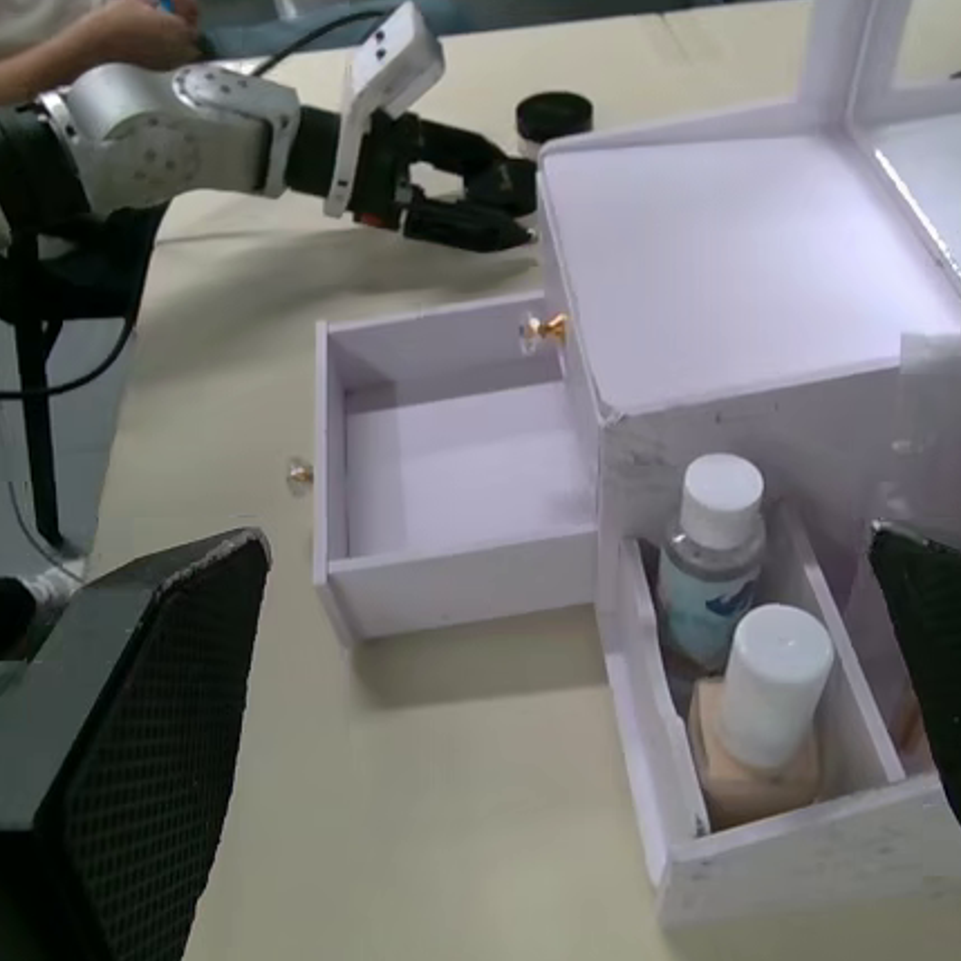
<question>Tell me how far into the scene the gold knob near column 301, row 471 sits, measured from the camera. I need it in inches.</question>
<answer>15.0 inches</answer>
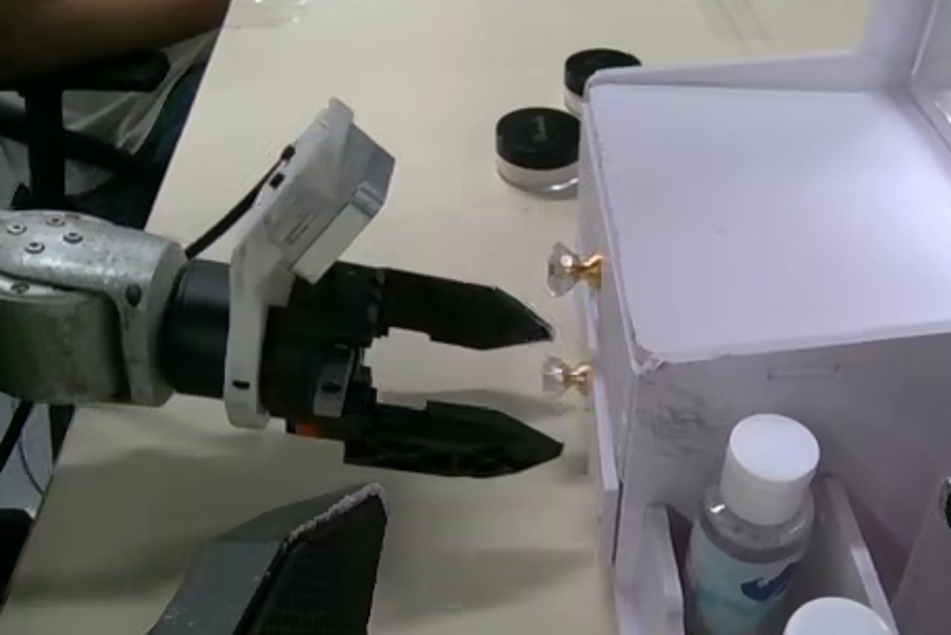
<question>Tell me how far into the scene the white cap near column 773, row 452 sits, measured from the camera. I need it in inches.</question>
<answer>8.0 inches</answer>
